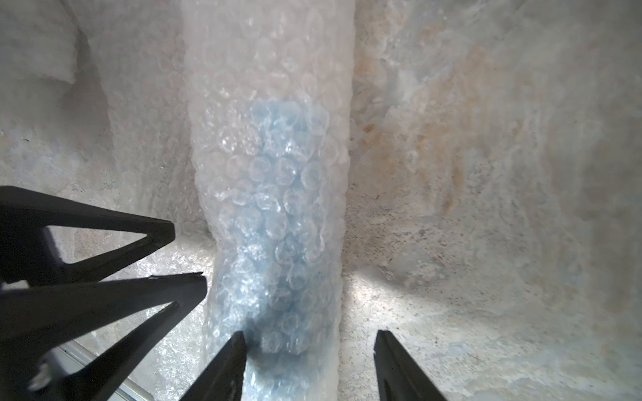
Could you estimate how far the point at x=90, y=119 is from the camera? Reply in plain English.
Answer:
0.189 m, roughly.
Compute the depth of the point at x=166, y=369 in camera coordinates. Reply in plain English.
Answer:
About 0.205 m.
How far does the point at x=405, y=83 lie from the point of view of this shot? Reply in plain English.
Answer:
0.115 m, roughly.
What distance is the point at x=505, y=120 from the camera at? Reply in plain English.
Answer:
I'd estimate 0.106 m.
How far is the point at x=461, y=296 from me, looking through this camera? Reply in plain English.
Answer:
I'd estimate 0.122 m.
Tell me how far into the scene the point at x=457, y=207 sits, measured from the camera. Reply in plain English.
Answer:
It's 0.117 m away.
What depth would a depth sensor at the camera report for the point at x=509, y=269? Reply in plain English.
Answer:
The depth is 0.114 m.
